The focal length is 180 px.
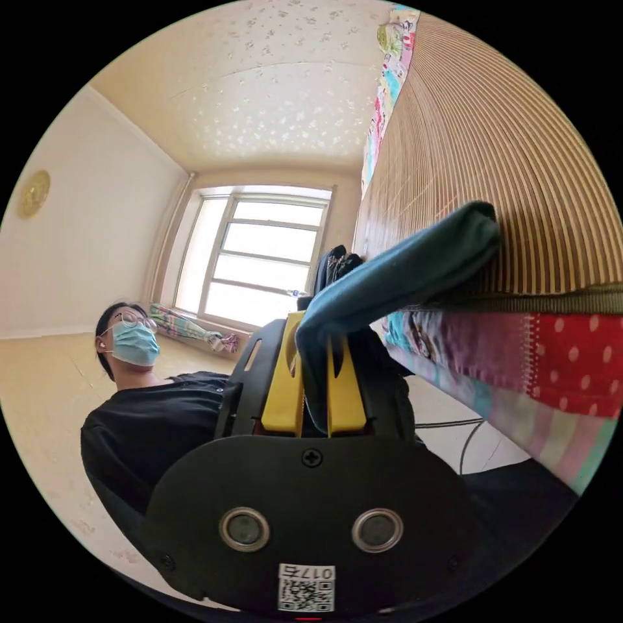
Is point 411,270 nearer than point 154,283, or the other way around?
point 411,270

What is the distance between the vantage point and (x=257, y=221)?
7.127 feet

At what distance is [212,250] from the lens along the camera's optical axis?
224.1cm

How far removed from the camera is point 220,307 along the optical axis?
88.63 inches

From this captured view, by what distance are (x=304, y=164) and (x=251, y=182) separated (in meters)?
0.724

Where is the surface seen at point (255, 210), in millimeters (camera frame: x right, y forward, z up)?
(-807, 2201, 1491)

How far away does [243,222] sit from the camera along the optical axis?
2198 millimetres

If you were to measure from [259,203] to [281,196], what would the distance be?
35.5 cm

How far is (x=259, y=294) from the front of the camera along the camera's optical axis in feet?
7.164

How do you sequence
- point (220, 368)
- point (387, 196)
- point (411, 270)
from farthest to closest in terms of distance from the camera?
point (220, 368), point (387, 196), point (411, 270)

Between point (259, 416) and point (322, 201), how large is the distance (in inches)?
97.47

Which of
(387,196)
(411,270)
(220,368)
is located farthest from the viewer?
(220,368)

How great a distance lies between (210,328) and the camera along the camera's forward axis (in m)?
2.073

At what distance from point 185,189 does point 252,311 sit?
2.237m

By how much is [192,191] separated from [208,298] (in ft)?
5.602

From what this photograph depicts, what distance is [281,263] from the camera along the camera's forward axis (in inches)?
84.72

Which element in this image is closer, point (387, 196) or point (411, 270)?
point (411, 270)

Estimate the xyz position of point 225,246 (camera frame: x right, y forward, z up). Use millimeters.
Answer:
(-1222, 2249, 999)

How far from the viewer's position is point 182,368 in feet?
4.958

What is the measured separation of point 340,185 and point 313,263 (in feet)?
3.402

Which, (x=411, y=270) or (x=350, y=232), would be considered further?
(x=350, y=232)

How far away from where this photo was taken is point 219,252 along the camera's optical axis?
2243mm

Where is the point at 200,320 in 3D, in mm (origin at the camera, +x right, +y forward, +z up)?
(-1458, 2088, -22)
